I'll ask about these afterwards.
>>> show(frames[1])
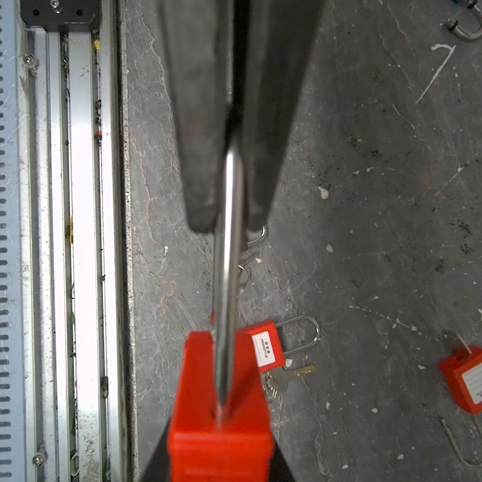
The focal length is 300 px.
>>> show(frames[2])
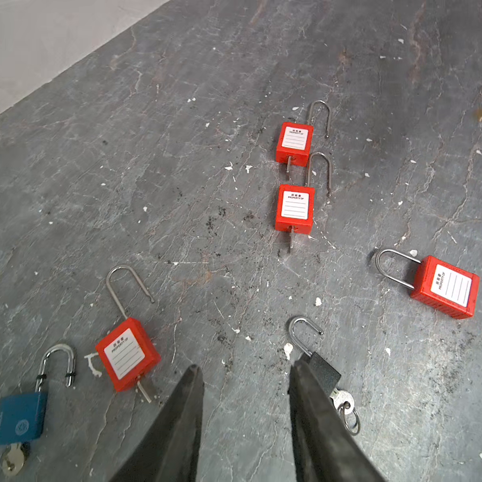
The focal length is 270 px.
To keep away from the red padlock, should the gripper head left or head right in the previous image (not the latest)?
left
